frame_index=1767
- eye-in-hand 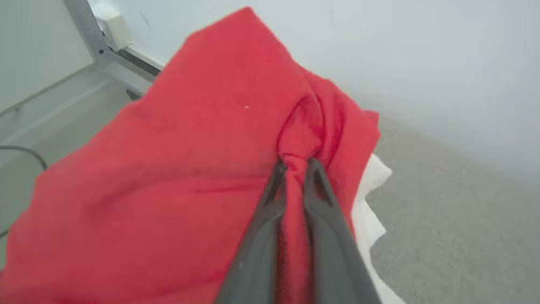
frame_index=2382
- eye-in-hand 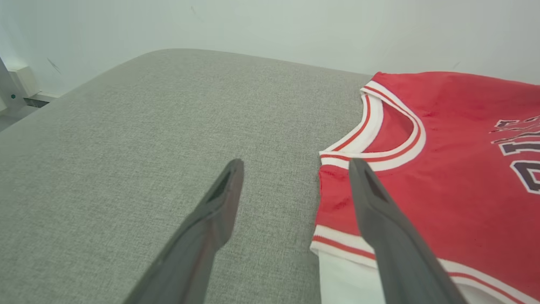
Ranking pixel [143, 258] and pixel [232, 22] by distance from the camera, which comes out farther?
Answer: Pixel [232, 22] is more distant.
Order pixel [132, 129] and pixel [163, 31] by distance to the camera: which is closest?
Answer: pixel [132, 129]
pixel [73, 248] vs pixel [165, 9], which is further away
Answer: Pixel [165, 9] sits farther back.
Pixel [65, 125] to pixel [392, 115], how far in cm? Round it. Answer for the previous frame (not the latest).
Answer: Roughly 77 cm.
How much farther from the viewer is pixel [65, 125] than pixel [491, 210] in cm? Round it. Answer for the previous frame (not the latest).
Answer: The gap is 46 cm.
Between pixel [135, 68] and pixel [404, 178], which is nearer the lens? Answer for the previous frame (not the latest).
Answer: Pixel [404, 178] is the nearer one.
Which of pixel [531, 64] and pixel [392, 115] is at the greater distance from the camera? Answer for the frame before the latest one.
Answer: Pixel [392, 115] sits farther back.
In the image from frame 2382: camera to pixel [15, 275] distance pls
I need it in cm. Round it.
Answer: I'd estimate 16 cm.
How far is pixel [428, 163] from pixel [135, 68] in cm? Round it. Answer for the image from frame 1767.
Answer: Looks like 71 cm.
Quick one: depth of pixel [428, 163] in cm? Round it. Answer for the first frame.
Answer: 25 cm, roughly.
